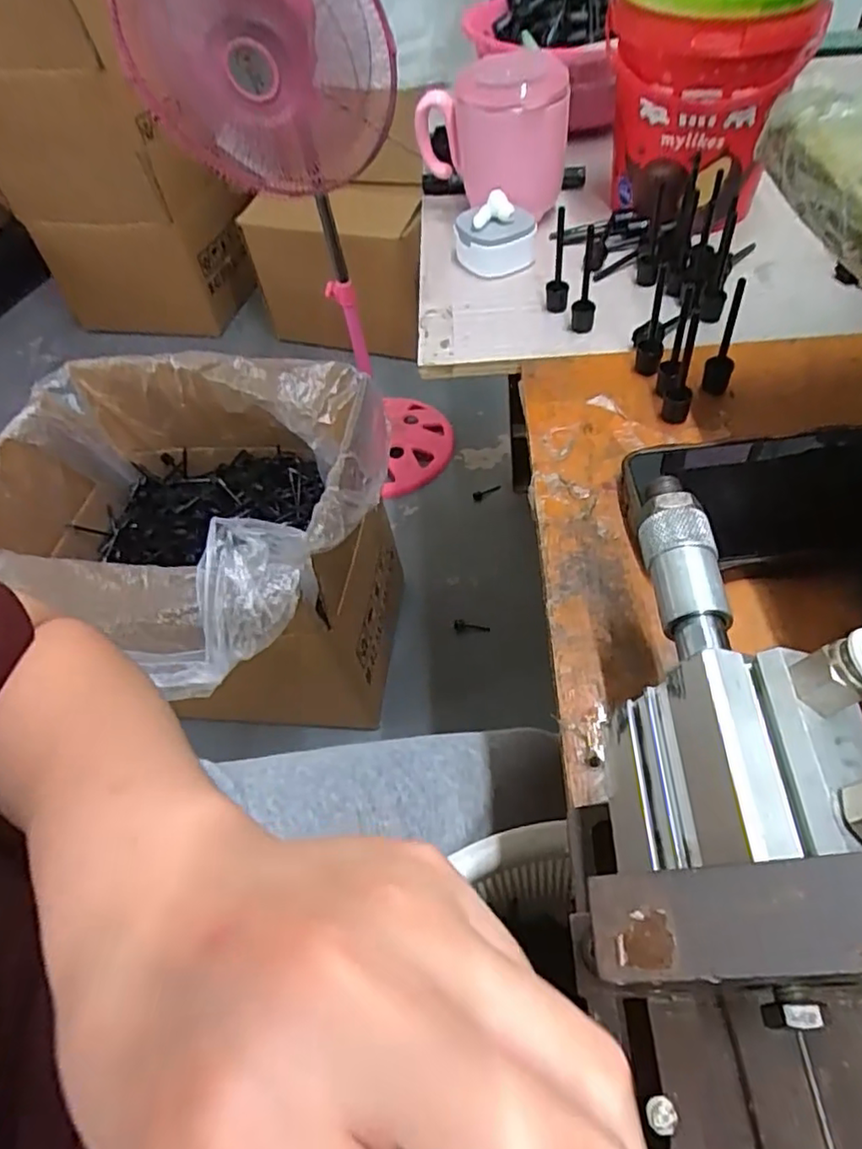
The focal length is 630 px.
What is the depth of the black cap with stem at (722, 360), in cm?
33.6
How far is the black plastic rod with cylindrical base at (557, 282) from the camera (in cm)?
40.4
